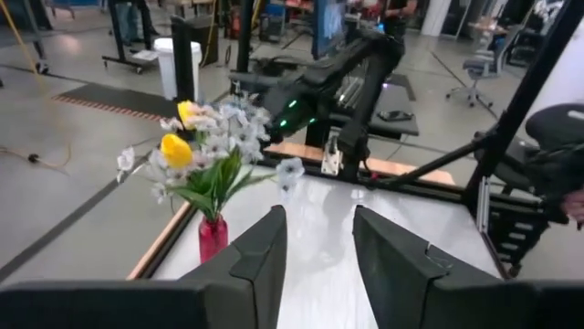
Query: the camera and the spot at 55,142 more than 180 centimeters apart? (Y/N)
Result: Y
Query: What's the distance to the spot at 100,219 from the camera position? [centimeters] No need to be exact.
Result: Approximately 178 centimeters
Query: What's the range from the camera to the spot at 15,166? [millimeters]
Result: Approximately 2080 millimeters
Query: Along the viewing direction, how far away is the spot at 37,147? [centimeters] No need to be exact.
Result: Approximately 230 centimeters
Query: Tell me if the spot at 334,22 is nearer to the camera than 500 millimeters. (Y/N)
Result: N
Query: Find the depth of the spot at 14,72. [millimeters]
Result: Approximately 3389 millimeters
